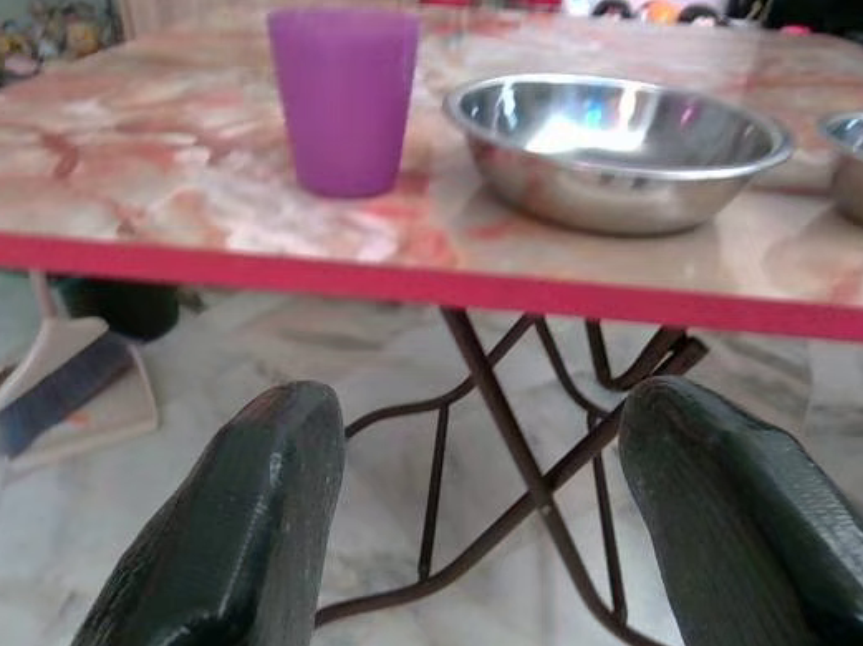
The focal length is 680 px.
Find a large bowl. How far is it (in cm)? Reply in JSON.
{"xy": [615, 146], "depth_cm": 39.1}
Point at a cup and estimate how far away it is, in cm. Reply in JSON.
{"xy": [343, 98], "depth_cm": 30.4}
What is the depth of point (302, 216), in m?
0.321
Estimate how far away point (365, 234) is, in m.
0.306
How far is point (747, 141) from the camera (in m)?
0.358
